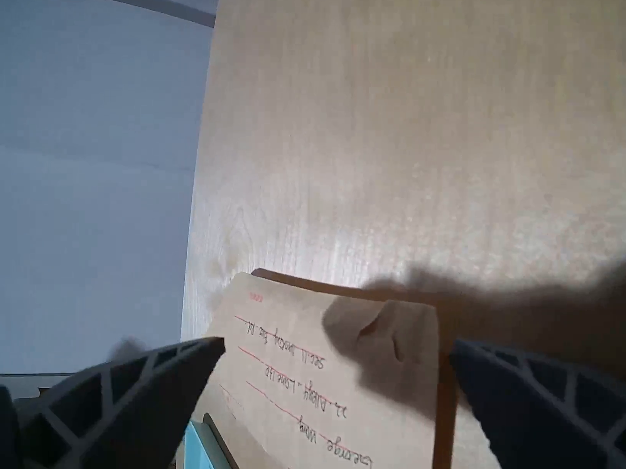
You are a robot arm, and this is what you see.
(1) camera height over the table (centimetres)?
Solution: ~10.1 centimetres.
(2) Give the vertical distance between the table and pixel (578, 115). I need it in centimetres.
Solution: ~0.0 centimetres.
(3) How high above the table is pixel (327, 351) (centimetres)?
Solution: ~2.1 centimetres.
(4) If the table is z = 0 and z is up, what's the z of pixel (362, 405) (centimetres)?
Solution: ~1.8 centimetres.
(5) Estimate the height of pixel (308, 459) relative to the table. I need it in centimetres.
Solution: ~2.2 centimetres.
